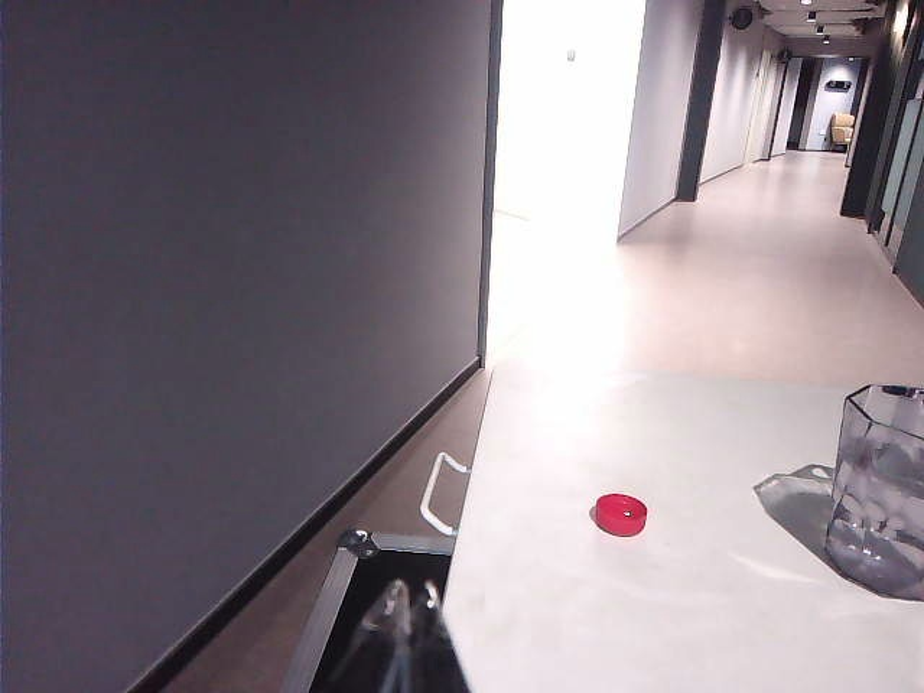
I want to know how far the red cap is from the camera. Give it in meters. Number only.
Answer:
0.428
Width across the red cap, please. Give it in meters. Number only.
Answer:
0.035
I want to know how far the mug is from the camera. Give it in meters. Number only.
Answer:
0.370
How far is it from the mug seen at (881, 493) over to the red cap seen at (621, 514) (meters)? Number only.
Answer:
0.147
